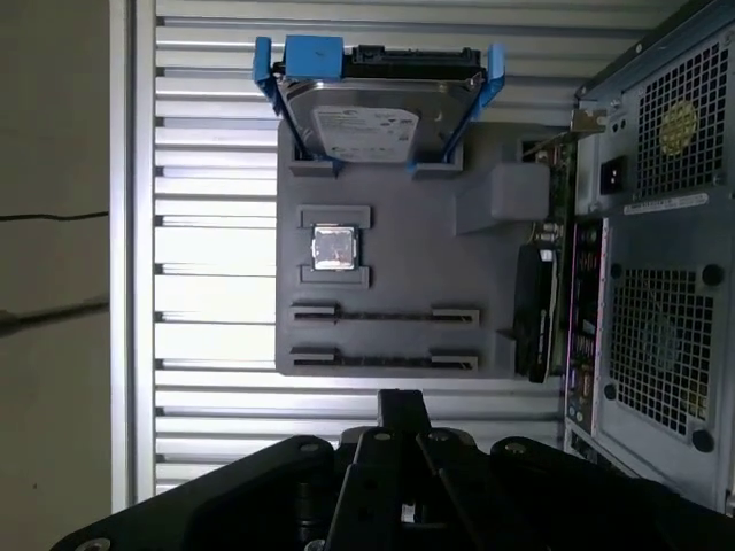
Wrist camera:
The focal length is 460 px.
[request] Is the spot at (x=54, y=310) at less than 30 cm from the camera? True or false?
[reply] false
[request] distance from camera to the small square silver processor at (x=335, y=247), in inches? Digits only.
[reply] 13.7
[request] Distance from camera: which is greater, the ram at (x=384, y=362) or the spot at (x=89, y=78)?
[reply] spot at (x=89, y=78)
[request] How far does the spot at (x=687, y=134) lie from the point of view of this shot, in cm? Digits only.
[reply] 25.5
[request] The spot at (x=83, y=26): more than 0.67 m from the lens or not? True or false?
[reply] true
